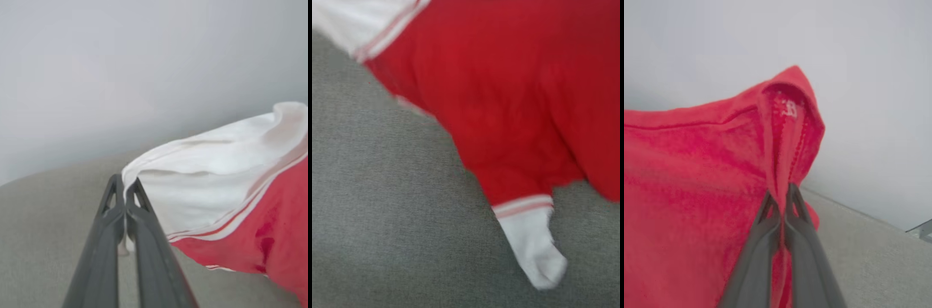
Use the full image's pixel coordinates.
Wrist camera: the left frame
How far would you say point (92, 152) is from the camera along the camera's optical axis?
57.5 centimetres

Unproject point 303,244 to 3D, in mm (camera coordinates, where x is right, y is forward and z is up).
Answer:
(196, 288, -119)

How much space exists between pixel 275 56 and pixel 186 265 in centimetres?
49.2

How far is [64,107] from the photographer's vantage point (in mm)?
449

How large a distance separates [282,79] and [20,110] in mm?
637

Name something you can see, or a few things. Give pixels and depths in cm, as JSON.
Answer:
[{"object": "pale wall", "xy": [23, 64], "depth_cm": 35.0}]

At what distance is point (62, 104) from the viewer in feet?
1.444

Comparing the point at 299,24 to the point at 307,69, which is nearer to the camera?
the point at 299,24

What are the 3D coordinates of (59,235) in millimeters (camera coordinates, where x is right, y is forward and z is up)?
(-155, 321, -134)

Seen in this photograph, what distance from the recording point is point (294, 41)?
0.493 meters

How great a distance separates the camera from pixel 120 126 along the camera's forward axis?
0.544m

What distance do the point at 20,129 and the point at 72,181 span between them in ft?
0.660

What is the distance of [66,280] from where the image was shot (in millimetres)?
280

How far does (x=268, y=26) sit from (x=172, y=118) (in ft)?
0.888

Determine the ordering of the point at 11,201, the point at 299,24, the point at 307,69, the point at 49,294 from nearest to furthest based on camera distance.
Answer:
1. the point at 49,294
2. the point at 11,201
3. the point at 299,24
4. the point at 307,69

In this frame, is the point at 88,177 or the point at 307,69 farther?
the point at 307,69

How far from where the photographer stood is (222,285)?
0.285 metres

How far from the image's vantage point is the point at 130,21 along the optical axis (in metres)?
0.353
